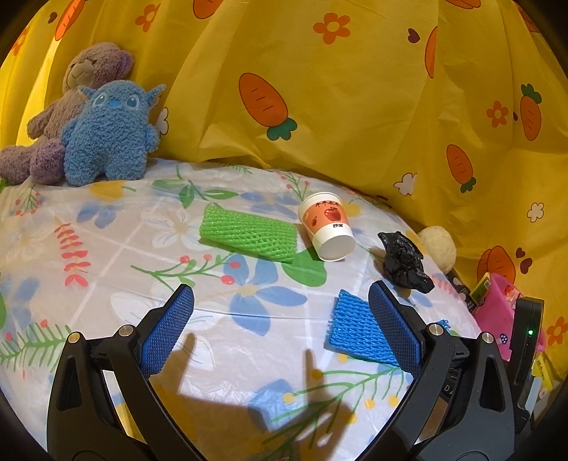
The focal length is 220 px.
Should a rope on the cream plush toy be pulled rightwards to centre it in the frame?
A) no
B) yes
A)
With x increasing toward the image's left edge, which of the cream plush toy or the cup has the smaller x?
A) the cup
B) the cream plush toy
B)
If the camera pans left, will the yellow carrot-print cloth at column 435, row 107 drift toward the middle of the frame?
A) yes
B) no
B)
